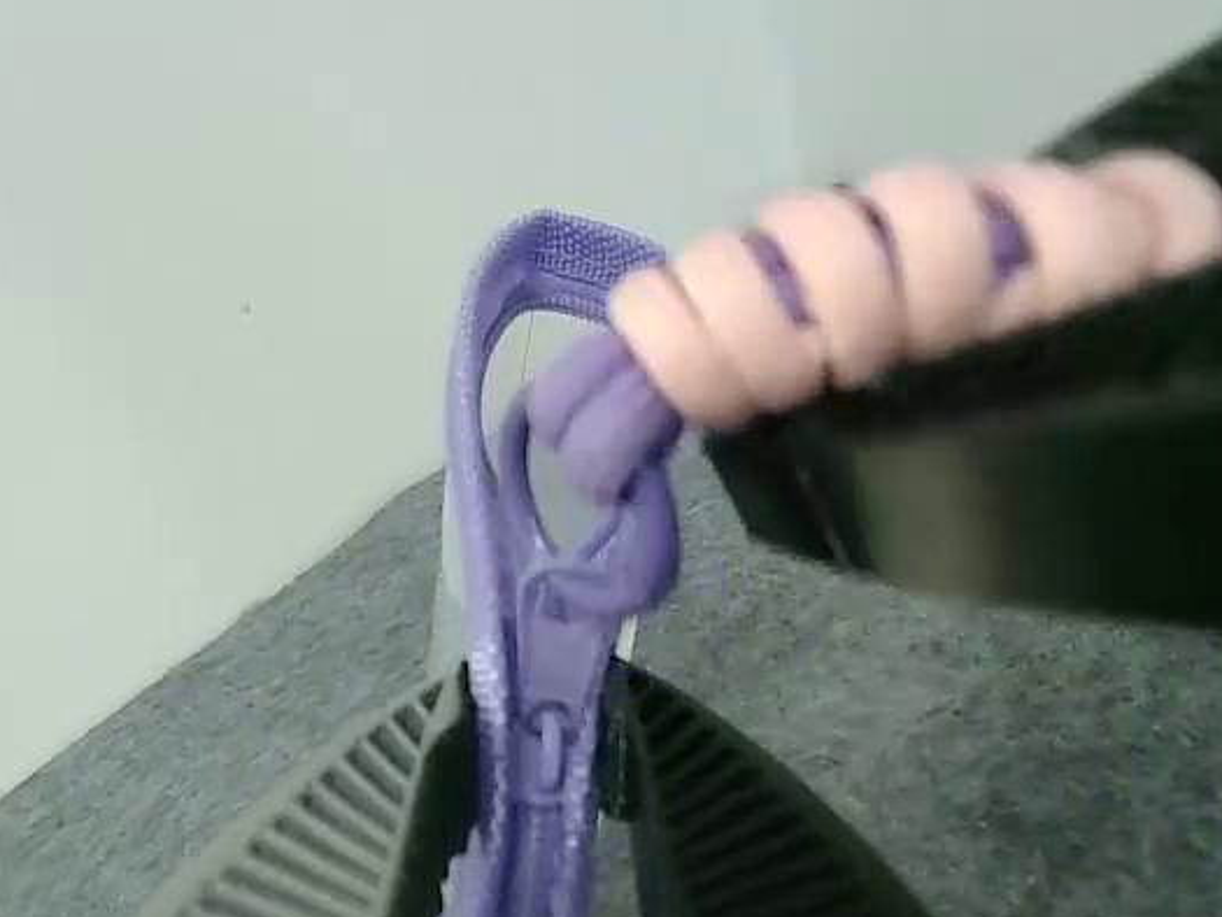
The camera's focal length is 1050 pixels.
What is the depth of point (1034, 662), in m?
0.336
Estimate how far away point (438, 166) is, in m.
0.564
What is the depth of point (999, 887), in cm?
27.7
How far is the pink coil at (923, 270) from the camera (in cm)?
8.8
